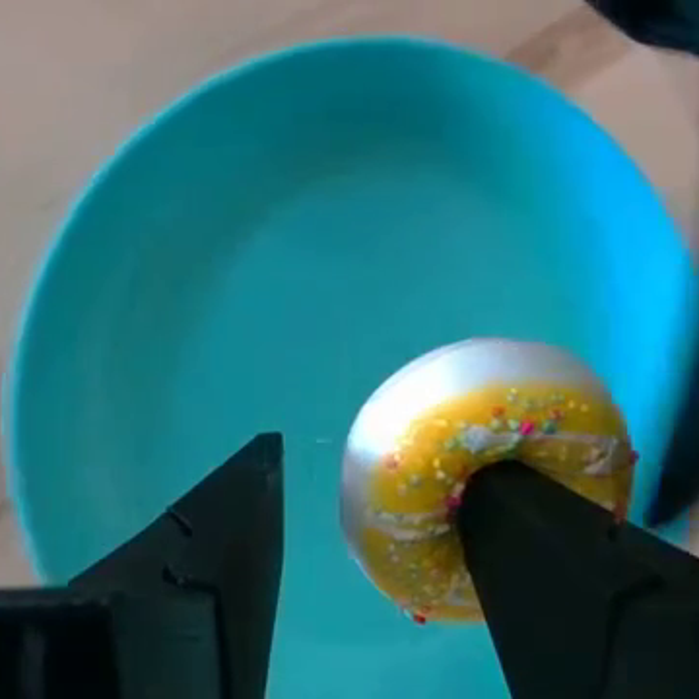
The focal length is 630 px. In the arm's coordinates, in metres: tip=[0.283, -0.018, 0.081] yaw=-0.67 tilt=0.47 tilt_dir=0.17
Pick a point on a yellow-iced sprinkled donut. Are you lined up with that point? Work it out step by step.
Yellow-iced sprinkled donut: pixel (422, 466)
Spot straight below the gripper: (380, 464)
Gap right in the picture: about -0.002 m
Gap up in the picture: about 0.003 m
Picture right, in the arm's axes = (cos(yaw), sin(yaw)) = (cos(-0.67), sin(-0.67)) = (0.784, -0.621)
Picture up, in the arm's axes = (-sin(yaw), cos(yaw)) = (0.621, 0.784)
Move = gap right * picture right + gap up * picture up = -0.002 * (0.784, -0.621) + 0.003 * (0.621, 0.784) = (0.000, 0.004) m
New position = tip + move = (0.283, -0.018) + (0.000, 0.004) = (0.283, -0.014) m
Length of the move = sqrt(0.000^2 + 0.004^2) = 0.004 m
Lined up (within 0.02 m)? 0.004 < 0.02, so yes
